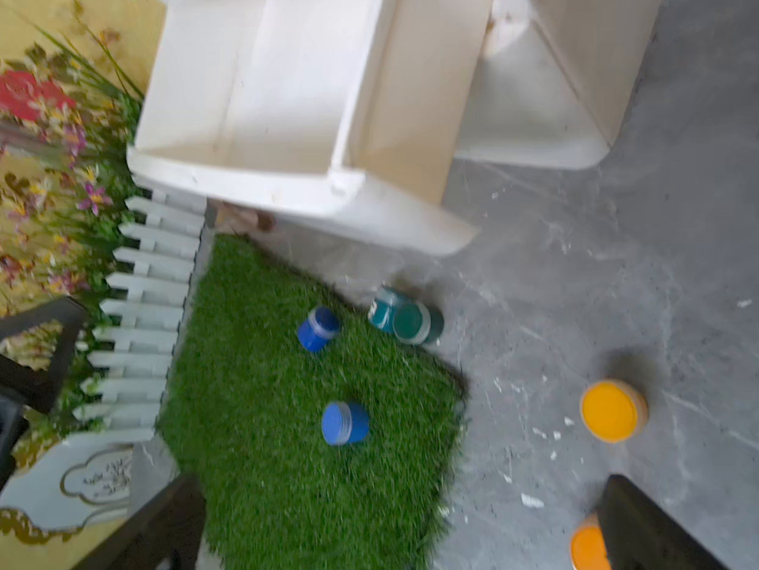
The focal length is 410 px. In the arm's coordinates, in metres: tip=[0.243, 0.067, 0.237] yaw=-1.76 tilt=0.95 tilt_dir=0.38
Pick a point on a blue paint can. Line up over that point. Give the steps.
Blue paint can: at (346, 419)
Going straight down, the gripper lands at: (598, 432)
Gap right in the image ≈ -0.208 m
Gap up in the image ≈ -0.002 m
Image right, in the arm's axes = (cos(yaw), sin(yaw)) = (cos(-1.76), sin(-1.76)) = (-0.188, -0.982)
Image up, in the arm's axes = (-sin(yaw), cos(yaw)) = (0.982, -0.188)
Move = gap right × image right + gap up × image up = -0.208 × (-0.188, -0.982) + (-0.002) × (0.982, -0.188) = (0.037, 0.205) m
Target = tip + move = (0.243, 0.067) + (0.037, 0.205) = (0.280, 0.272) m
Length of the move = √(0.037² + 0.205²) = 0.208 m
Lined up already (within 0.02 m)? 0.208 ≥ 0.02, so no
